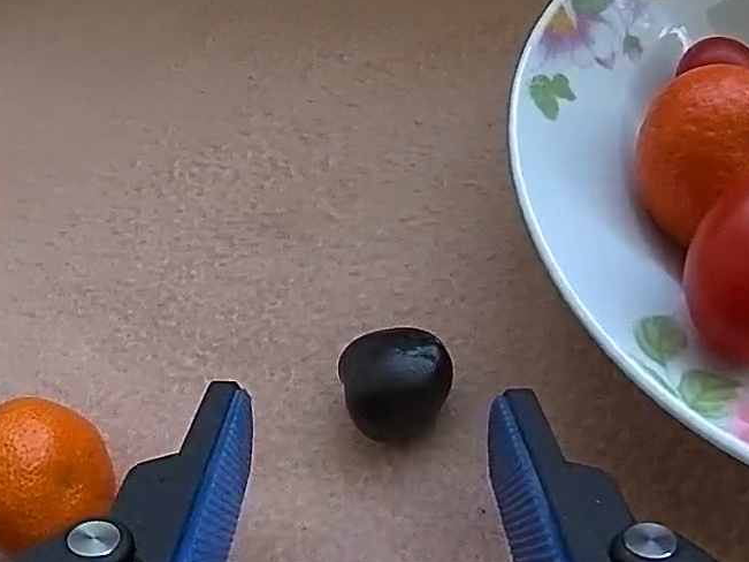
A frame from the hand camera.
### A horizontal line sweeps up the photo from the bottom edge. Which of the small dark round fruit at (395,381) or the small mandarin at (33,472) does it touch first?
the small mandarin

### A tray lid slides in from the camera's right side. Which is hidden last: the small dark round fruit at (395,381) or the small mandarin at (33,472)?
the small mandarin

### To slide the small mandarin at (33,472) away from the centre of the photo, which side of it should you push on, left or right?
right

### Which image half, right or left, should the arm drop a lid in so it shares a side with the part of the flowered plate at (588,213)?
right

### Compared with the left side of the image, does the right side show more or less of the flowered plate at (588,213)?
more

